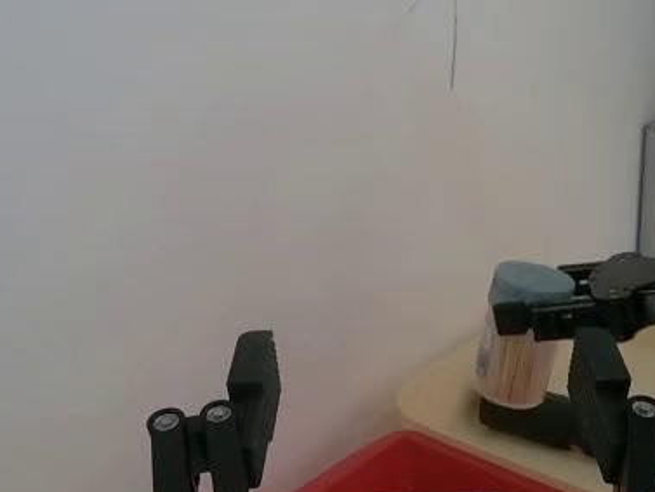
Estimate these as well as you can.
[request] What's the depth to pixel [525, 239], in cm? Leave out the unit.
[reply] 70.5
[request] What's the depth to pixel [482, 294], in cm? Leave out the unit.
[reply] 66.1
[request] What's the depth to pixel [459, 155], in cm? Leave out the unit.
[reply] 59.6
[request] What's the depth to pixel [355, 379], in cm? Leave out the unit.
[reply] 54.5
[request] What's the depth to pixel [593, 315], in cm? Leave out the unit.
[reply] 36.2
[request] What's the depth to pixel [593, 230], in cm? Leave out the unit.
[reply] 82.9
